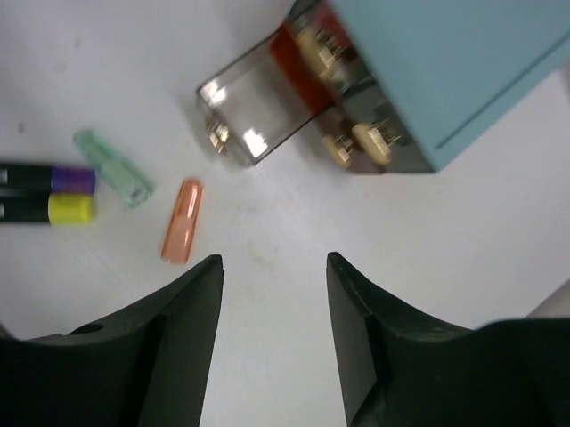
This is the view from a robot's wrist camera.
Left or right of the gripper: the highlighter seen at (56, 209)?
left
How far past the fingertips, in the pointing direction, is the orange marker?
0.119 m
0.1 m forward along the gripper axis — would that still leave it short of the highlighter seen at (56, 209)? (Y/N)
Y
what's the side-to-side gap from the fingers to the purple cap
left 0.190 m
